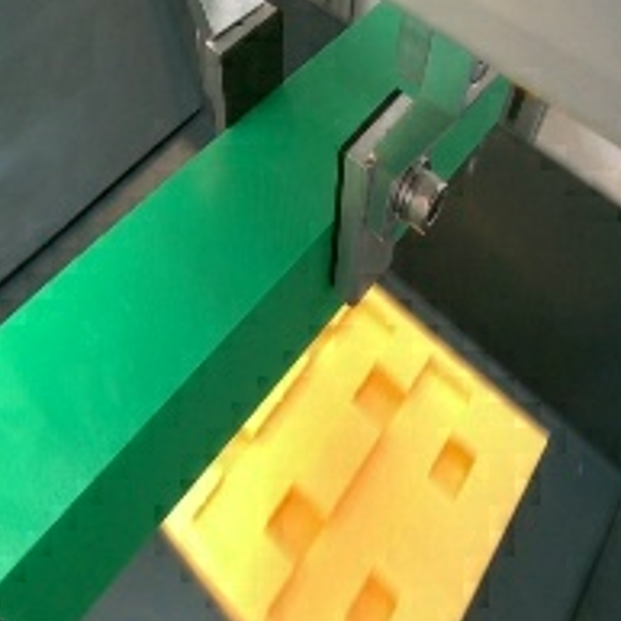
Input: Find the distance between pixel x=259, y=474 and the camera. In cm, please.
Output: 37.6 cm
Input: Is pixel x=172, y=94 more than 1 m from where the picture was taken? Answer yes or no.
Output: No
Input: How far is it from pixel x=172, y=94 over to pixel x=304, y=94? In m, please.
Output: 0.485 m
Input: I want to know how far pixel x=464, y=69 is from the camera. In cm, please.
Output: 11.6 cm
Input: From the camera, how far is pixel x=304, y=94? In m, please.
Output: 0.158 m
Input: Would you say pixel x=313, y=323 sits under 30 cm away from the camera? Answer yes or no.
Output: Yes
